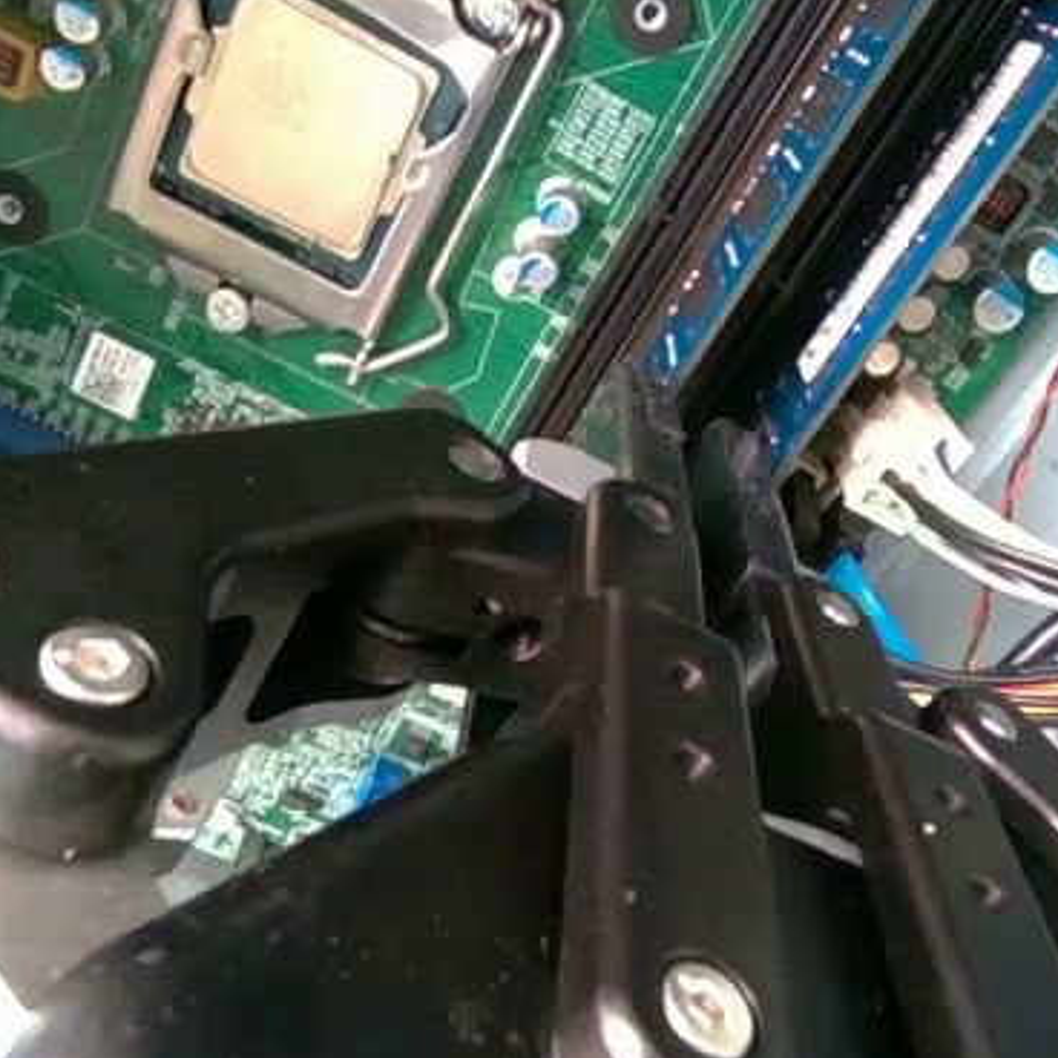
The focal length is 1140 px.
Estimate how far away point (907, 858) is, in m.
0.088
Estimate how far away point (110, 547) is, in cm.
8.2
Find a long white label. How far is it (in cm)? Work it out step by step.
Position in the image: (1024, 56)
Edges: (802, 377), (1034, 44)
Size in the image = sqrt((1034 - 802)^2 + (377 - 44)^2) = 406 px
True size ≈ 5.3 cm
Distance from the camera = focal length * true size / size in the image = 1140 * 5.3 / 406 = 14.9 cm
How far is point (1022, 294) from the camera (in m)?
0.181
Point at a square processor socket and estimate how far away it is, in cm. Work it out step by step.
Position in the image: (303, 107)
Edges: (206, 70), (400, 165)
Size in the image = sqrt((400 - 206)^2 + (165 - 70)^2) = 216 px
True size ≈ 3.1 cm
Distance from the camera = focal length * true size / size in the image = 1140 * 3.1 / 216 = 16.4 cm
